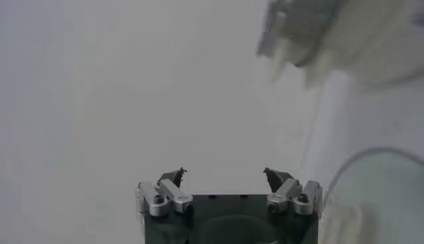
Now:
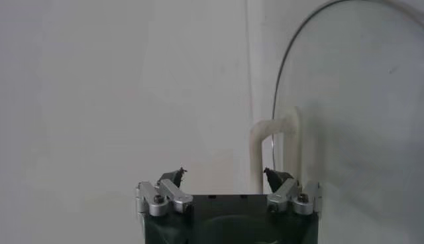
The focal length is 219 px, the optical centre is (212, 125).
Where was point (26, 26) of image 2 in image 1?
[149, 61]
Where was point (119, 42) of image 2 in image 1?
[209, 87]
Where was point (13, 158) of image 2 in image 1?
[108, 152]
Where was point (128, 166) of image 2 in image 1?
[187, 185]
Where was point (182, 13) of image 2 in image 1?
[263, 79]
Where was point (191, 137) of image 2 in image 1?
[243, 176]
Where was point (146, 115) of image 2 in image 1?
[213, 148]
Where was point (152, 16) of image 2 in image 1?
[239, 75]
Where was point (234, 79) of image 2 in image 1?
[290, 140]
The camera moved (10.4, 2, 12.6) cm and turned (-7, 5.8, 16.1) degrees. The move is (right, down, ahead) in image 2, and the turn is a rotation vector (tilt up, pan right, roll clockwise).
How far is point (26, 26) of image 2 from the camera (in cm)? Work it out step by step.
In image 1: (149, 61)
Lens distortion: small
Corrected for the turn = (149, 61) rotated by (7, -5.8, -16.1) degrees = (101, 53)
Disparity in x = 101 - 26 = 75 px
Pixels from centre = 101 - 212 = -111 px
Depth = (focal length * move right - pixels from centre * move ahead) / disparity = (219 * 10.4 - (-111) * 12.6) / 75 = (2277.6 - (-1398.6)) / 75 = 3676.2 / 75 = 49.0 cm
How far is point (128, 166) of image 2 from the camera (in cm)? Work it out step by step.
In image 1: (187, 185)
Lens distortion: small
Corrected for the turn = (187, 185) rotated by (7, -5.8, -16.1) degrees = (179, 165)
Disparity in x = 179 - 128 = 51 px
Pixels from centre = 179 - 212 = -33 px
Depth = (focal length * move right - pixels from centre * move ahead) / disparity = (219 * 10.4 - (-33) * 12.6) / 51 = (2277.6 - (-415.8)) / 51 = 2693.4 / 51 = 52.8 cm
